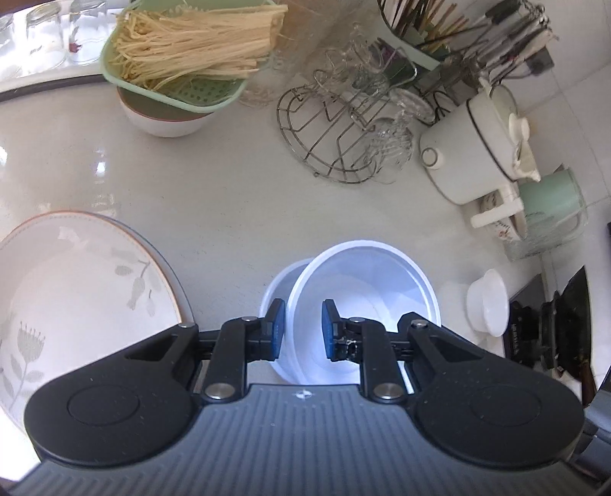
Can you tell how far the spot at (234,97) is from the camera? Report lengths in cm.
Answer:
19.7
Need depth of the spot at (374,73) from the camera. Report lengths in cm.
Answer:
28.9
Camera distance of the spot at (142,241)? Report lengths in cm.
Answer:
18.1
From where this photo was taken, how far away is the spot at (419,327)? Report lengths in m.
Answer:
0.097
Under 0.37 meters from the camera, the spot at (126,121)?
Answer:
yes
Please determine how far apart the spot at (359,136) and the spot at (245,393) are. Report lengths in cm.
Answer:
40.5
